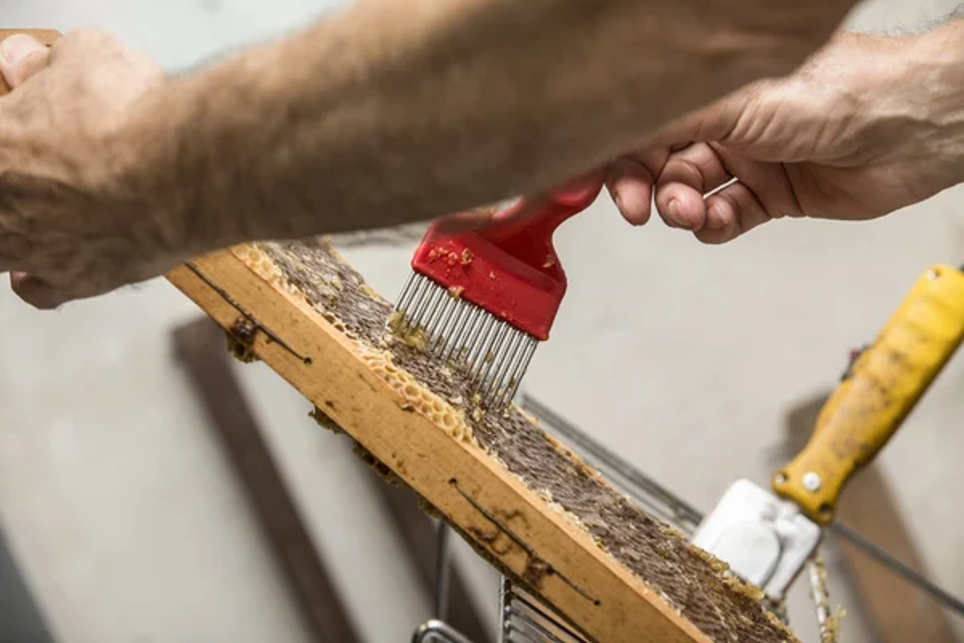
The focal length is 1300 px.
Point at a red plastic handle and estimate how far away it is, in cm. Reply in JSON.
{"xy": [510, 258], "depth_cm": 54.8}
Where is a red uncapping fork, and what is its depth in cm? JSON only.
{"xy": [490, 290], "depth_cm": 55.0}
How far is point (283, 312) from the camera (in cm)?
51.2
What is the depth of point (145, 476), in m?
0.81
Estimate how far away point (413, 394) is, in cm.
51.3
